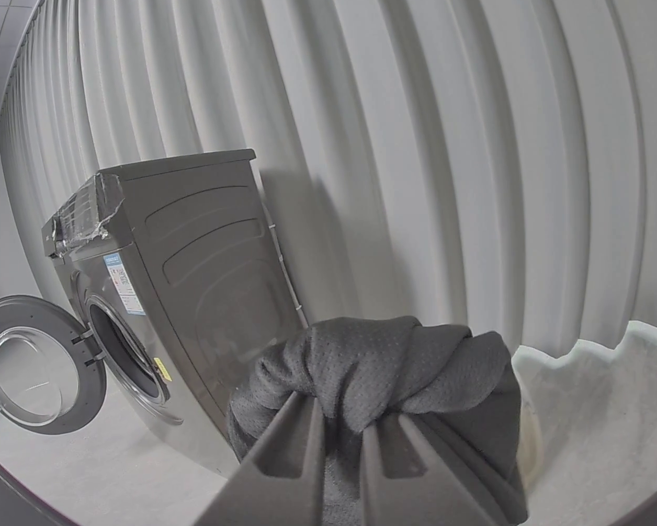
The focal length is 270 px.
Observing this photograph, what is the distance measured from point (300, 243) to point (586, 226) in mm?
845

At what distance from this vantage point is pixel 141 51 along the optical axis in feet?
2.720

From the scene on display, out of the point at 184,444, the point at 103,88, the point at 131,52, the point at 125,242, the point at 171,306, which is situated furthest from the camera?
the point at 103,88

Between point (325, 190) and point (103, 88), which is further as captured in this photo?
point (103, 88)

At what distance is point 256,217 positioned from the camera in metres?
0.679

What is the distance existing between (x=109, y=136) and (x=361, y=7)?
4.207ft

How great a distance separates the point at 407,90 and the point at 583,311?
0.806 meters

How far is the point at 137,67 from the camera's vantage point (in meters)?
0.854

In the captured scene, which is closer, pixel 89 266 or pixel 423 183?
pixel 89 266

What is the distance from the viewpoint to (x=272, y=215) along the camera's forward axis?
85.0 centimetres

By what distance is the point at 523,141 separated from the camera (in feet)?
1.742

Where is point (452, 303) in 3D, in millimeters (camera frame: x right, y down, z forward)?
(372, 129, 775)

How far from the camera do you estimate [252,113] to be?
74.4 centimetres

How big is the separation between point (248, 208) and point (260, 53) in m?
0.514

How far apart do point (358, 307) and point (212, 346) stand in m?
0.504

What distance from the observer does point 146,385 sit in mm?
681

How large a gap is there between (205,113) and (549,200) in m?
1.085

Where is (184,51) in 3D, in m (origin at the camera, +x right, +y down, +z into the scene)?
(-0.525, -0.734, 0.724)

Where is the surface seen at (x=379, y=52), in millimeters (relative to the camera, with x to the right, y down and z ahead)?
(129, -537, 564)

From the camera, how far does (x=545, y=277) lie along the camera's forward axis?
629mm

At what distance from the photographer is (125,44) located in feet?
2.632

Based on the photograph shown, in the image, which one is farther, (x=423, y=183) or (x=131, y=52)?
(x=131, y=52)

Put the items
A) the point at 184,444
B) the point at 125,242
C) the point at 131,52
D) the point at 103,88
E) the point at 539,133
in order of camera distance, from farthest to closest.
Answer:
1. the point at 103,88
2. the point at 131,52
3. the point at 184,444
4. the point at 539,133
5. the point at 125,242
